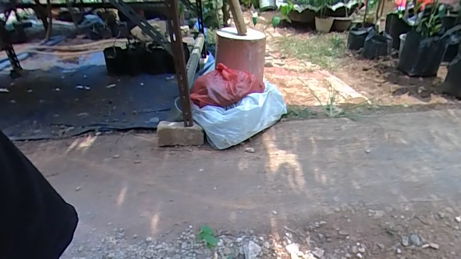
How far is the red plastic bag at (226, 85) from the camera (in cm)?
126.8
